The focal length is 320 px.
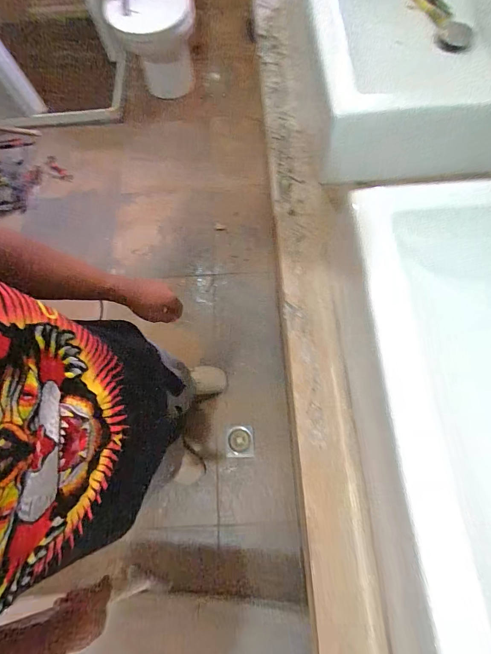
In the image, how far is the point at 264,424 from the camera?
1.284m

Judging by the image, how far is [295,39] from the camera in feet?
2.373

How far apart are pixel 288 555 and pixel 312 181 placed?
4.012ft

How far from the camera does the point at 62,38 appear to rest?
1.775 metres

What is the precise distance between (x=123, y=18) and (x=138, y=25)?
72 millimetres

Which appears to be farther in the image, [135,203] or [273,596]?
[135,203]

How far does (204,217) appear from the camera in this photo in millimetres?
1535

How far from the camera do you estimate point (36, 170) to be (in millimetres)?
1678

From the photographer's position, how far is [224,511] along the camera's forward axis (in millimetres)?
1249

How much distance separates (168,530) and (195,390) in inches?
19.34

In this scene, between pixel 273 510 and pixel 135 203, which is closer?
pixel 273 510

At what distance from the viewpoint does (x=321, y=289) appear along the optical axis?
0.521 m

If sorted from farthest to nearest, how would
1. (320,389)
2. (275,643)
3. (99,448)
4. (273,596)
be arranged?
(273,596), (275,643), (320,389), (99,448)

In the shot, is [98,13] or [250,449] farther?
[98,13]

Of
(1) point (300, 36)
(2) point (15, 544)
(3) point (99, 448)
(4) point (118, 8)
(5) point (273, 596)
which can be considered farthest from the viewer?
(4) point (118, 8)

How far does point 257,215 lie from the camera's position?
4.965 feet

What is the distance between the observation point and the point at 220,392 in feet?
4.223

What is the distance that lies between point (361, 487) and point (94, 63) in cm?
241.5

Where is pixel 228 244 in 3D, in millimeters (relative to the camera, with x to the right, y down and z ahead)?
(-82, -400, 1490)

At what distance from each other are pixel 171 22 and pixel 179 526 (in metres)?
1.996

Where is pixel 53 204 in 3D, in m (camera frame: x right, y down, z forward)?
(-0.986, -0.640, 1.572)

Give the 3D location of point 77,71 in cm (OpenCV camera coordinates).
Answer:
(-107.3, -163.4, 184.3)

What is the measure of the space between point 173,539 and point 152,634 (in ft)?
1.113
